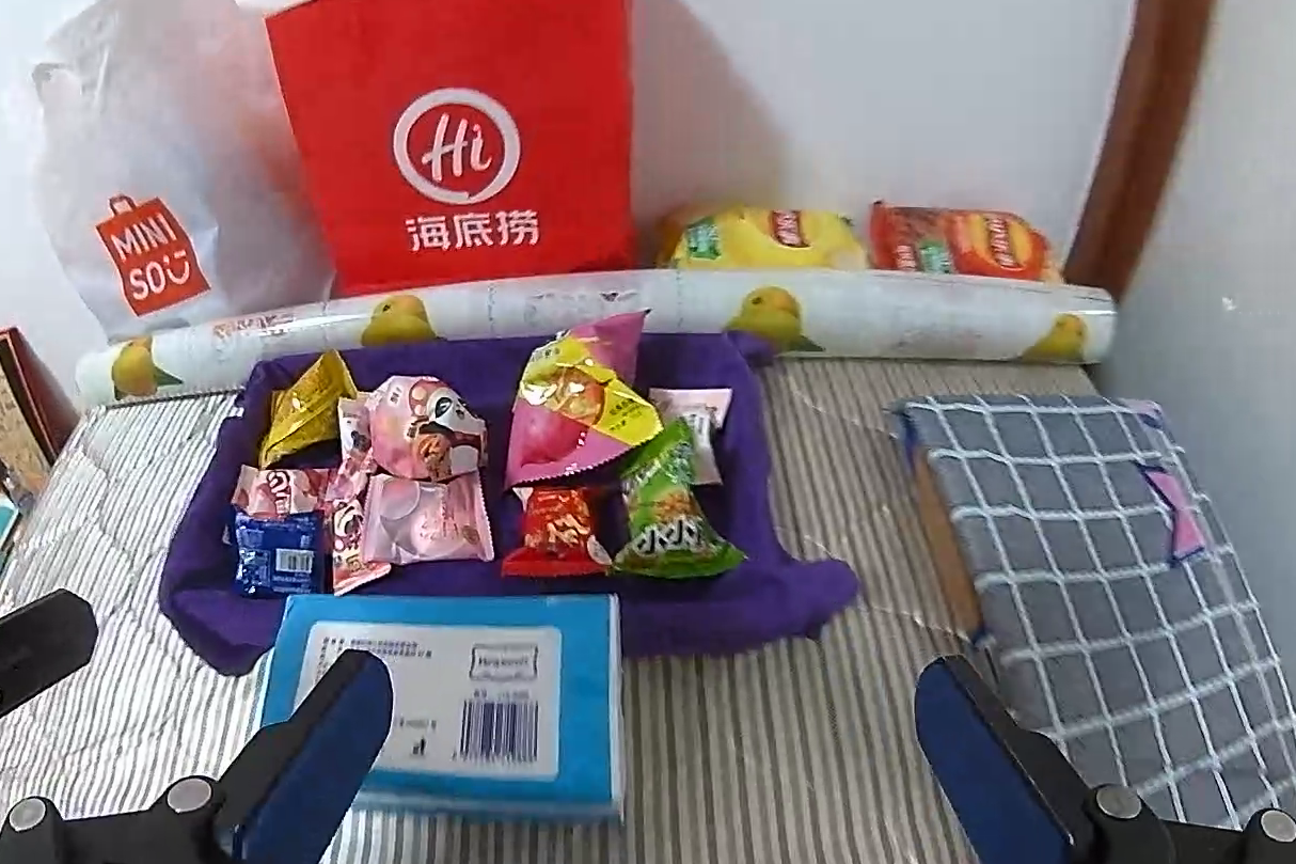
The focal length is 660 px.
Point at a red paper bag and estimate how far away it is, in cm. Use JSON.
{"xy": [462, 122], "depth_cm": 35.5}
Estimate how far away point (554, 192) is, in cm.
40.1
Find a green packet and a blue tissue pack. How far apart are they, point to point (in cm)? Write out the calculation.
Green packet: pixel (666, 511), depth ≈ 31.7 cm
Blue tissue pack: pixel (447, 700), depth ≈ 24.0 cm
Difference across the image ≈ 11.2 cm
Depth difference = 31.7 - 24.0 = 7.7 cm
Total distance = √(difference across the image² + depth difference²) = √(11.2² + 7.7²) = 13.6 cm
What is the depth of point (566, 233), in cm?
42.5
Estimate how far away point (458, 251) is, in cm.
43.3
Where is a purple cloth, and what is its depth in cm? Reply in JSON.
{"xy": [212, 592], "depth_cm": 29.0}
